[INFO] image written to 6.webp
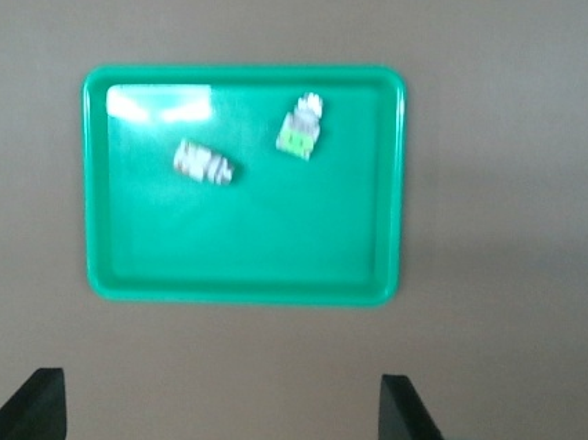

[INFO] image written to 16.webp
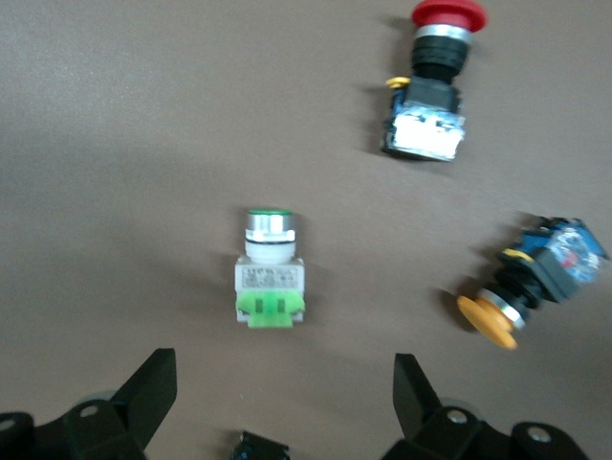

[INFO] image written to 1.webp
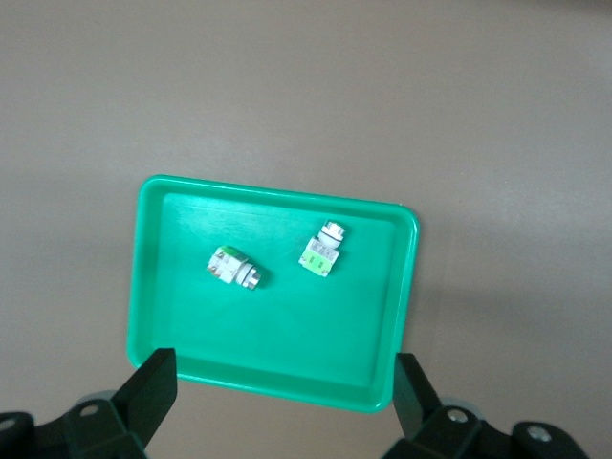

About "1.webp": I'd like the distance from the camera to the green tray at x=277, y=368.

approximately 479mm

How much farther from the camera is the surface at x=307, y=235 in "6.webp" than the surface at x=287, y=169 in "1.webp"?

142mm

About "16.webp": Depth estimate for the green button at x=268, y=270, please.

approximately 196mm

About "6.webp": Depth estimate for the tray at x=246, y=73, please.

approximately 546mm

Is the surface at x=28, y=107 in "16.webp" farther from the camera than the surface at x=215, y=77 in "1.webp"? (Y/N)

N

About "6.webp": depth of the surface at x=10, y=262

approximately 596mm

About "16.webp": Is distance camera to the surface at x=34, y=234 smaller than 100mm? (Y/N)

N

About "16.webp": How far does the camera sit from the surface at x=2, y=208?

approximately 208mm

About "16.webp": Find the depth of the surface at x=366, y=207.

approximately 225mm

